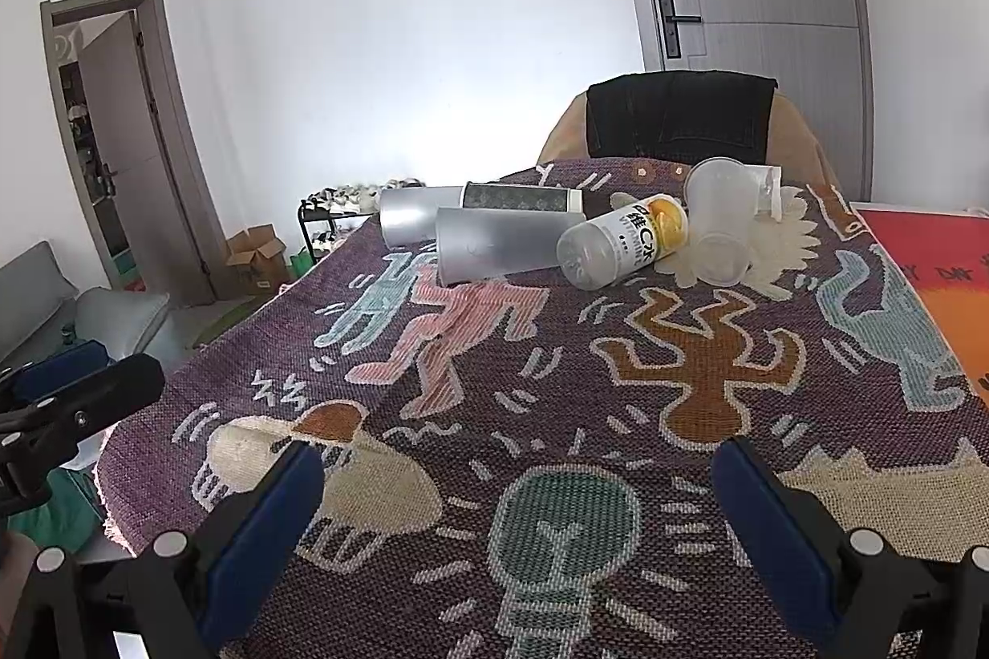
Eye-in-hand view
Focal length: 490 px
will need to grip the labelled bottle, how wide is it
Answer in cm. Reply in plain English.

Probably around 6.0 cm.

